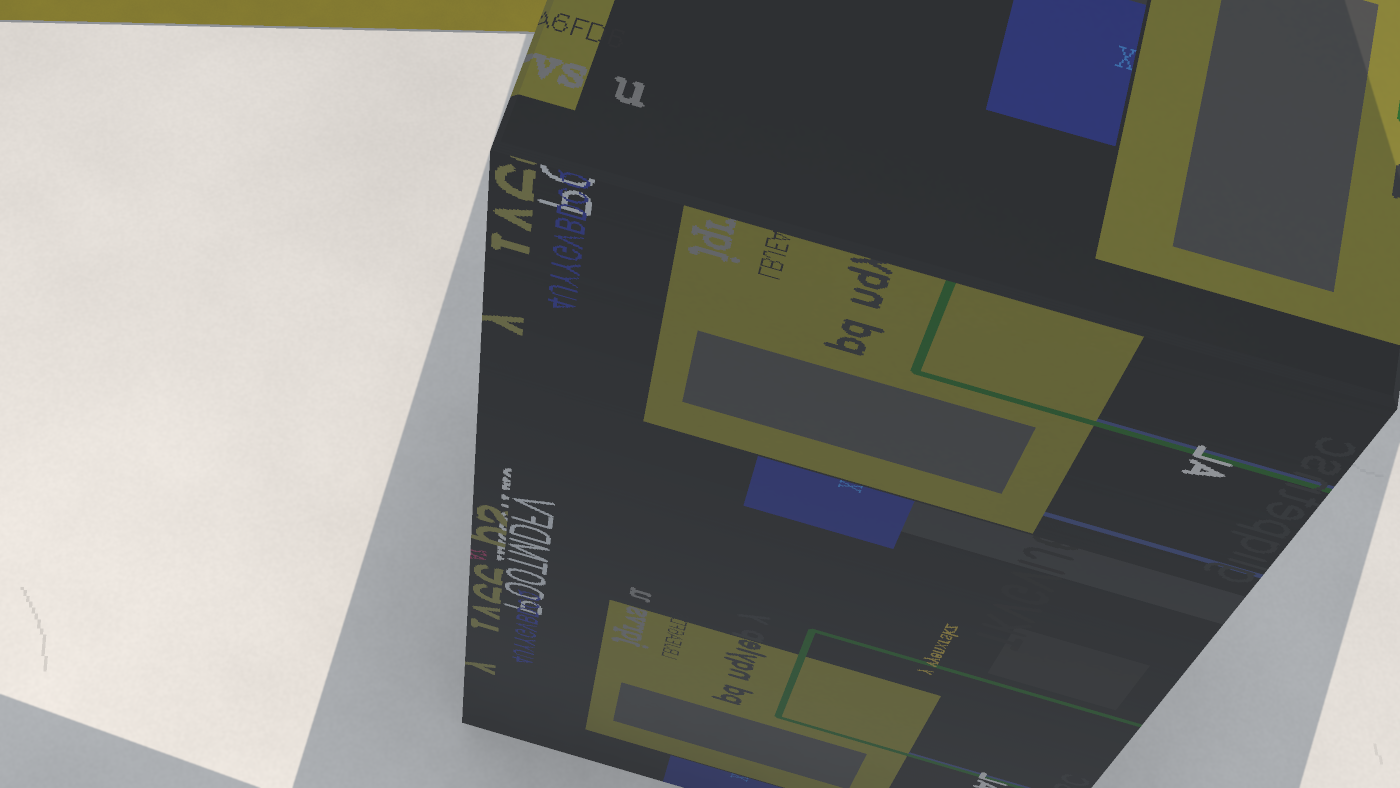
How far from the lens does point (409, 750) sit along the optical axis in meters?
0.371

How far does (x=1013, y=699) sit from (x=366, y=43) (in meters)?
0.193

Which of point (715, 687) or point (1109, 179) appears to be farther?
point (715, 687)

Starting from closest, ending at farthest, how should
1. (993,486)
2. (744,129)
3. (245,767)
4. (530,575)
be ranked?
(744,129), (993,486), (530,575), (245,767)

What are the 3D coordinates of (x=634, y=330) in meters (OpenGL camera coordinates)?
(-0.007, 0.007, -0.251)

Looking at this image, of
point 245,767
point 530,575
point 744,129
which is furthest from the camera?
point 245,767

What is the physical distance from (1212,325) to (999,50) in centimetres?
3.7

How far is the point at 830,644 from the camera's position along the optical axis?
309 mm

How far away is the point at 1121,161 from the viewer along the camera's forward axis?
23.4 cm

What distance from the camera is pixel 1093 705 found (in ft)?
0.995

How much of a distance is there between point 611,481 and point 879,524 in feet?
0.110

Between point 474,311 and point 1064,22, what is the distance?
0.610ft

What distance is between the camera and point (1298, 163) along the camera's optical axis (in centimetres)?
23.7

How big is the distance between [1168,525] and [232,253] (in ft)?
0.678

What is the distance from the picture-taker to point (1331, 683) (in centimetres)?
39.3

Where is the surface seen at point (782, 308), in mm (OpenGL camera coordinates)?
(8, 9, -239)

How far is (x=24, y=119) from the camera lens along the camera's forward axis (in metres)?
0.418

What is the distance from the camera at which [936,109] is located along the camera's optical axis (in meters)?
0.235

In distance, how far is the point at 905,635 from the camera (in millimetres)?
300

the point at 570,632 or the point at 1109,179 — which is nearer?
the point at 1109,179

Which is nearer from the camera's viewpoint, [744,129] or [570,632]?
[744,129]

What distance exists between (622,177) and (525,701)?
14.8cm

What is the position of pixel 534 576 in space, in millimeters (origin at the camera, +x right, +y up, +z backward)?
(-22, -25, -315)
